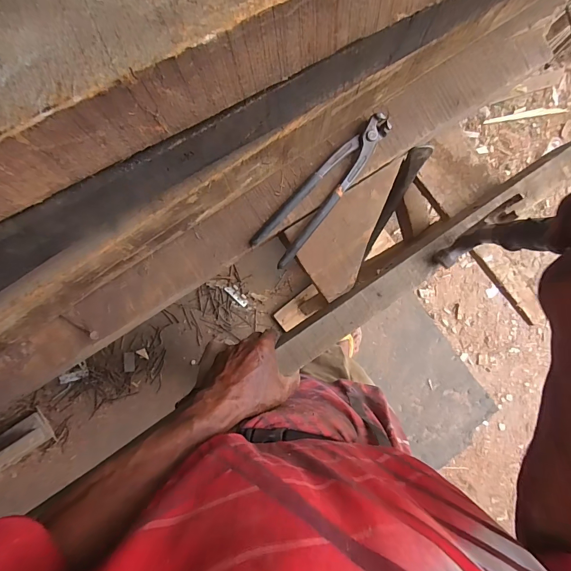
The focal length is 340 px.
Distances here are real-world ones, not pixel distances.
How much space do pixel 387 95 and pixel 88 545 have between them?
21.26 inches

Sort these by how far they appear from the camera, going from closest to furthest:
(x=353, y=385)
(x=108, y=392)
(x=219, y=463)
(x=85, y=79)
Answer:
(x=85, y=79) → (x=219, y=463) → (x=353, y=385) → (x=108, y=392)

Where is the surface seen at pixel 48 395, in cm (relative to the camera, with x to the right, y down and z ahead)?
(-78.6, 36.3, 113.4)

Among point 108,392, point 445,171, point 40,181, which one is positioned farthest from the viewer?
point 108,392

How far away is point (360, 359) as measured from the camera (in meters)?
1.301

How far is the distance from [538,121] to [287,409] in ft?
5.421

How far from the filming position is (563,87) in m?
1.394

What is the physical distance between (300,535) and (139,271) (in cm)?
32.1

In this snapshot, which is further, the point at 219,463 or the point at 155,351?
the point at 155,351

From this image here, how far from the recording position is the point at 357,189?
443mm

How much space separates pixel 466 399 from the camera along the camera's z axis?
52.47 inches

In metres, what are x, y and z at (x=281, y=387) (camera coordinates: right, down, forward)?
(-0.006, 0.128, 0.431)

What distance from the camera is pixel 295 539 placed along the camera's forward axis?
208 millimetres

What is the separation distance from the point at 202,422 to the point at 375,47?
0.390m

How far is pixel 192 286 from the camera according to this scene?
1.397 feet

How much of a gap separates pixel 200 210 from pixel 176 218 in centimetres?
3.0

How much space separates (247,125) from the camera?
0.281 meters

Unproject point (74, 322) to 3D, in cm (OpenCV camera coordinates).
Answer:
(-24.5, 4.3, 39.9)

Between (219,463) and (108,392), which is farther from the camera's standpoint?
(108,392)

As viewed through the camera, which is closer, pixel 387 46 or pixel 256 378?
pixel 387 46

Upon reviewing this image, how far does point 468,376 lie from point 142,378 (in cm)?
122.8

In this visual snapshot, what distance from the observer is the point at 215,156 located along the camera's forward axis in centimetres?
29.7

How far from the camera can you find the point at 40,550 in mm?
245
